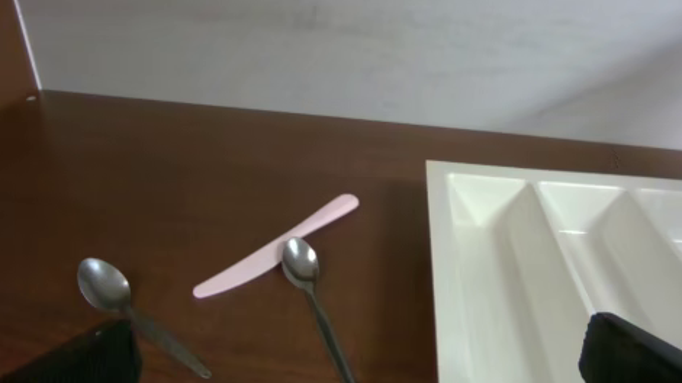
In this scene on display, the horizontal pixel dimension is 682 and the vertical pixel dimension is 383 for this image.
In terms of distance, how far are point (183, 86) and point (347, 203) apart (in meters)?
0.337

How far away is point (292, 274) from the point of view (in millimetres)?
354

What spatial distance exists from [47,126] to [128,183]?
0.198 m

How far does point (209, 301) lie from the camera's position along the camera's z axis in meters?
0.342

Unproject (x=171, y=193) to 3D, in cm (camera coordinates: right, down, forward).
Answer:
(-16.2, 0.2, 46.3)

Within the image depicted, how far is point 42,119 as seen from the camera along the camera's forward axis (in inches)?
23.81

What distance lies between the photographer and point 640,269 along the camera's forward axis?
0.348 meters

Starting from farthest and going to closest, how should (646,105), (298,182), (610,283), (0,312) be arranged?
(646,105) → (298,182) → (610,283) → (0,312)

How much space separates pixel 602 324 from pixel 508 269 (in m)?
0.305

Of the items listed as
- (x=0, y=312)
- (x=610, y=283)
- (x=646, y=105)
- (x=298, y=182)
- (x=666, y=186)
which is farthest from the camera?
(x=646, y=105)

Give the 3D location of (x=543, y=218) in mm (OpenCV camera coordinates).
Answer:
(162, 21, 369)

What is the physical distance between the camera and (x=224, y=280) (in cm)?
35.9

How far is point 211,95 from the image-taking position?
648 mm

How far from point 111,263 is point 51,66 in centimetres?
44.3

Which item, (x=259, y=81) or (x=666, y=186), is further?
(x=259, y=81)

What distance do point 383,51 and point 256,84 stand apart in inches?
6.95

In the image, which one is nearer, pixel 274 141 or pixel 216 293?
pixel 216 293

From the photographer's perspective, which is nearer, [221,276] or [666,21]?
[221,276]

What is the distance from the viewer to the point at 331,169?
50.7 centimetres

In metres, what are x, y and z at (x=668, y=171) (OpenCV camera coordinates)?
(0.375, -0.022, 0.516)

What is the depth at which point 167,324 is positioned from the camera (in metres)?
0.322

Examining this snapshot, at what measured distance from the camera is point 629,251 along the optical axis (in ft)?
1.205
